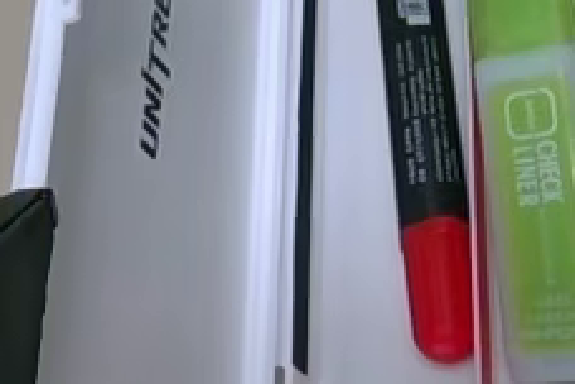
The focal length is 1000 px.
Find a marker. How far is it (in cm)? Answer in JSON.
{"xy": [422, 107], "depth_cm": 25.4}
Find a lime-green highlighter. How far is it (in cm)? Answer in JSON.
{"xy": [545, 213], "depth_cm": 22.8}
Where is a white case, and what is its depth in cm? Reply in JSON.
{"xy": [203, 289], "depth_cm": 23.7}
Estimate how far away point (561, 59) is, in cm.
23.6
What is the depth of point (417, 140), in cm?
25.1
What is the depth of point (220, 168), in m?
0.25
